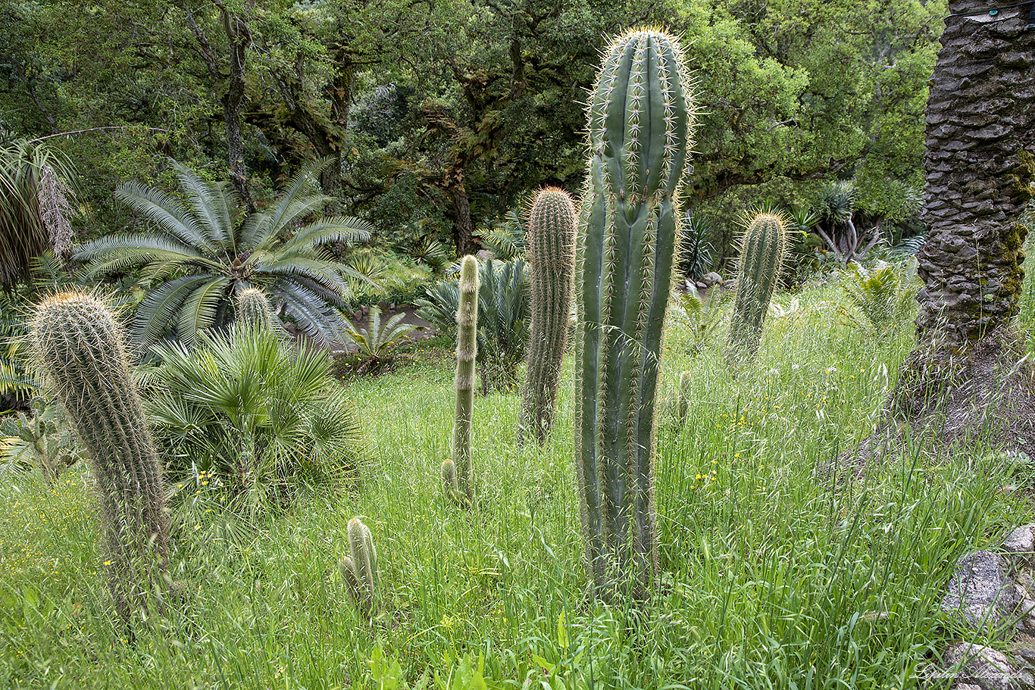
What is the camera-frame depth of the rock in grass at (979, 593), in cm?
183.5
